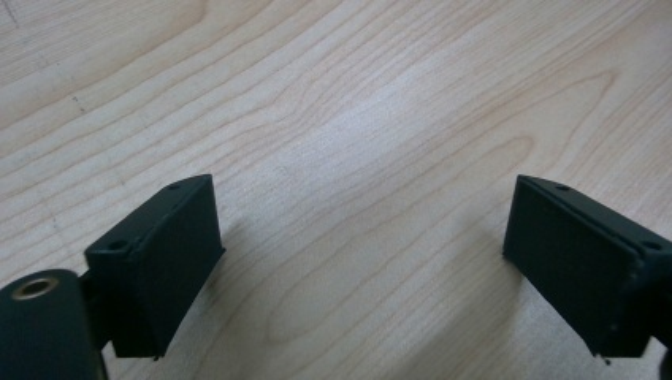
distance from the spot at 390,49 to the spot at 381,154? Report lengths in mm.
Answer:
47 millimetres
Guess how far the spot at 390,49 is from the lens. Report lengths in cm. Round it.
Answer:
13 centimetres
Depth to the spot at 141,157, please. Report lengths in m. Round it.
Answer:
0.11 metres
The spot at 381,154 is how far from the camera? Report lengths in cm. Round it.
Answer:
11 centimetres
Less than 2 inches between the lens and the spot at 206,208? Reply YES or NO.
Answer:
NO
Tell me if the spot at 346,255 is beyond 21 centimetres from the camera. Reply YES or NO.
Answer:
NO
